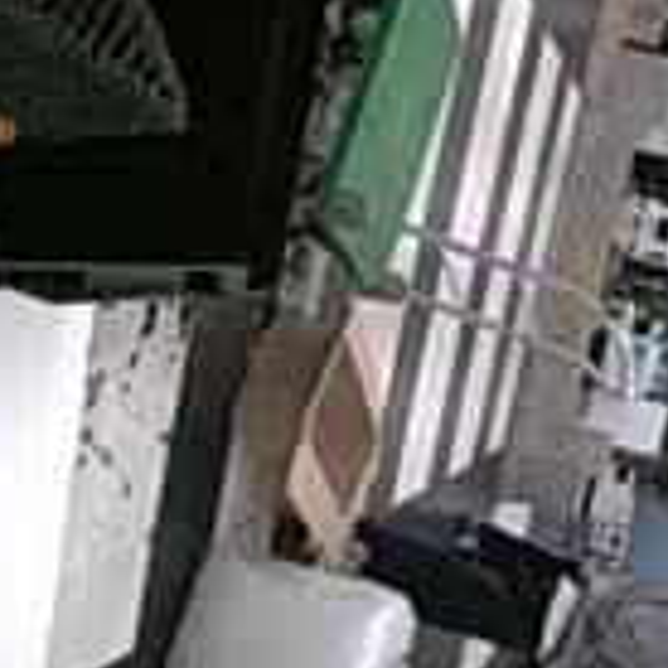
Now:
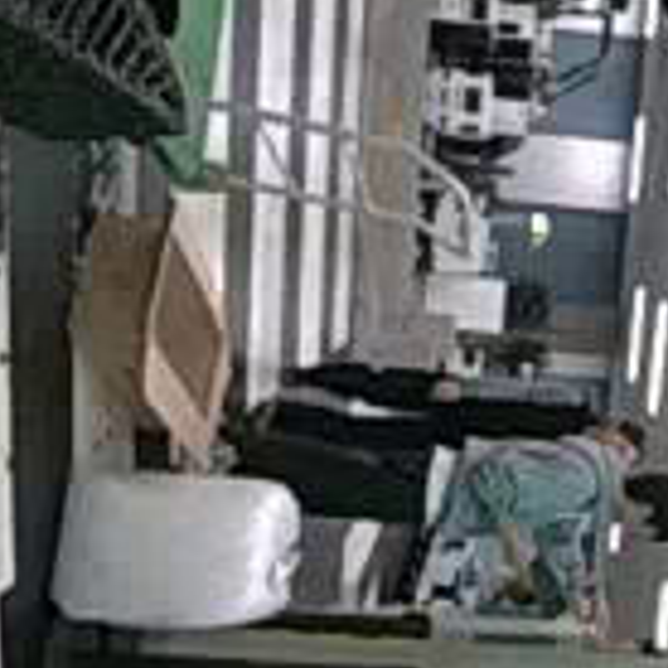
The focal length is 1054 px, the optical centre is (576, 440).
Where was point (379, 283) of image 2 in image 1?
[543, 396]
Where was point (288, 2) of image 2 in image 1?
[498, 128]
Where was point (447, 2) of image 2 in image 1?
[654, 136]
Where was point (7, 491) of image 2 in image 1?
[142, 561]
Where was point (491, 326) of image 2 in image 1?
[648, 447]
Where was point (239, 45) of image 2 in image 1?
[443, 171]
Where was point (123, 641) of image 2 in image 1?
out of view
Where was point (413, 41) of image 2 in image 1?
[616, 168]
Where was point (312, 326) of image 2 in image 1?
[469, 429]
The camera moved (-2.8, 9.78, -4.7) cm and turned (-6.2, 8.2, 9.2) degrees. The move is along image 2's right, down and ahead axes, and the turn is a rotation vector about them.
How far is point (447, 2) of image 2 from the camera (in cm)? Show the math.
Same point in image 1: (654, 136)
Lens distortion: small
Corrected for the turn = (654, 136) rotated by (6.2, -8.2, -9.2) degrees = (442, 10)
Disparity in y = 10 - 2 = 8 px, too small to triangulate
Depth by eye ≈ 865.2 cm
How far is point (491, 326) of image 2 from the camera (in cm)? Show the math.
Same point in image 1: (648, 447)
Lens distortion: small
Corrected for the turn = (648, 447) rotated by (6.2, -8.2, -9.2) degrees = (488, 333)
Disparity in y = 333 - 326 = 7 px, too small to triangulate
Depth by eye ≈ 1143.5 cm
